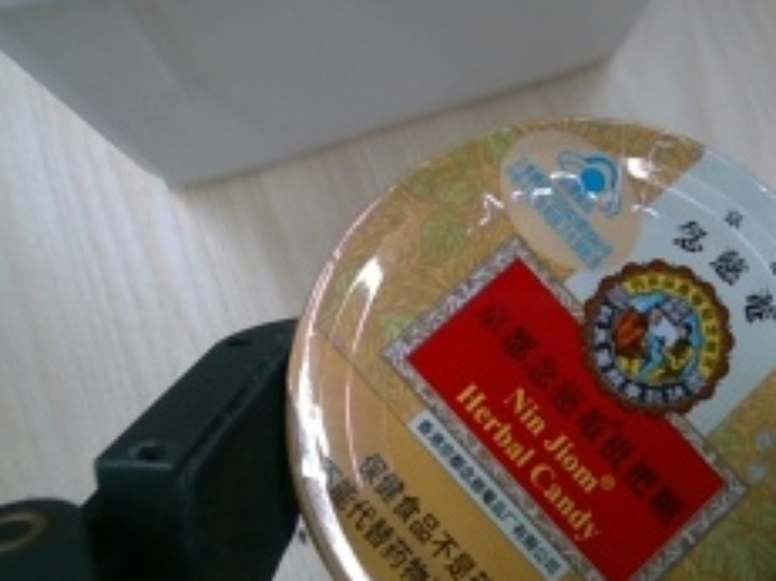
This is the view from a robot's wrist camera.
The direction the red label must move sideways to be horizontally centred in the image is left.
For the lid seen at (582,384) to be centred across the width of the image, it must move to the left.
